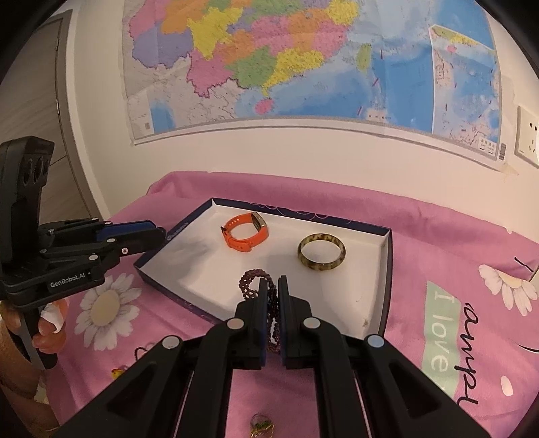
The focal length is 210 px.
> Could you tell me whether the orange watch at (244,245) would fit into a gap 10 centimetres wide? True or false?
True
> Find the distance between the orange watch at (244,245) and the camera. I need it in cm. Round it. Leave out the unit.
27
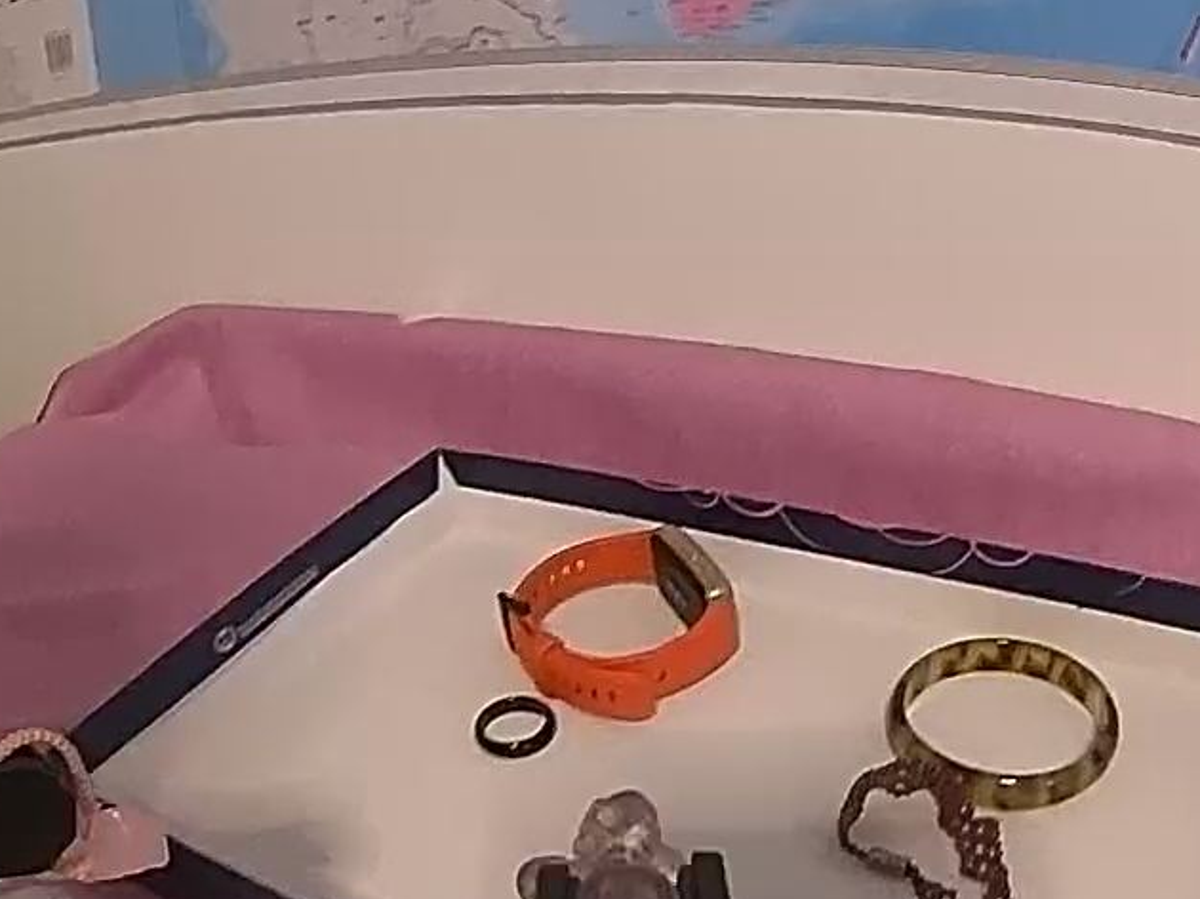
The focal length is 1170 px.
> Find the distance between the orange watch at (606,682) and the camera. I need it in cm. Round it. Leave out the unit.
32
